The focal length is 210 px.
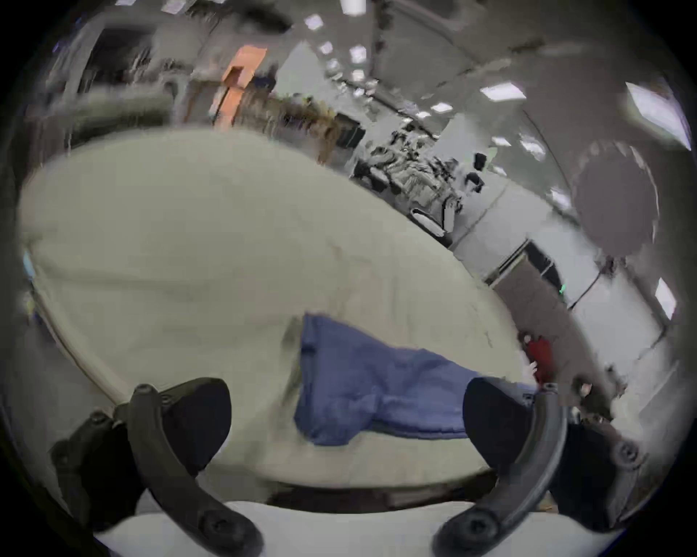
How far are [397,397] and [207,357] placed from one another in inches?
8.44

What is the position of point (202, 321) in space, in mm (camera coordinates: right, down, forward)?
(-140, 40, 162)

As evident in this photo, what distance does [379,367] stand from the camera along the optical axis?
244mm

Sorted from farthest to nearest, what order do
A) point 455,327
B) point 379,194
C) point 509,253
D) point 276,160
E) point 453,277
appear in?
point 379,194
point 509,253
point 453,277
point 276,160
point 455,327

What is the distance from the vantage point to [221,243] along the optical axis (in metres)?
0.24

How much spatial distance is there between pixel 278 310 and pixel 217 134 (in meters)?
0.85

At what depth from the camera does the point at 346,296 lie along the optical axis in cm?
31.4

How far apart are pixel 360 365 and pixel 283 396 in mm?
100

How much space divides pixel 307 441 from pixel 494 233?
3574mm

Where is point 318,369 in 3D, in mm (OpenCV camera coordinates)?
(-31, 94, 199)

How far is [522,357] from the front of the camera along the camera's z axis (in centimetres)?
75.2

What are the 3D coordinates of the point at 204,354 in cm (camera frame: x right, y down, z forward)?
(-12.6, 6.6, 14.4)

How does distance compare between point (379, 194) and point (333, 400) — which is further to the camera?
point (379, 194)

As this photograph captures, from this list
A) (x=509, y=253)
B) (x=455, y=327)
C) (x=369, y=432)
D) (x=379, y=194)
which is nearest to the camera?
(x=369, y=432)

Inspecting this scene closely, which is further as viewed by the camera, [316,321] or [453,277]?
[453,277]

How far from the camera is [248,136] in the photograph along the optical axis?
743 mm

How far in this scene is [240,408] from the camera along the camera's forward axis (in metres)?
0.13

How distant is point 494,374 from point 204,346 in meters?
0.66

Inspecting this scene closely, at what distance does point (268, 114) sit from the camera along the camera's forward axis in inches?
80.55

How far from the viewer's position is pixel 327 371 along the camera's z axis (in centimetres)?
20.4

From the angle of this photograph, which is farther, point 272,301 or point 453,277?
point 453,277

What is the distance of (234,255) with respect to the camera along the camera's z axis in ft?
0.80

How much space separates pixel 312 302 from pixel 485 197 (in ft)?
13.33
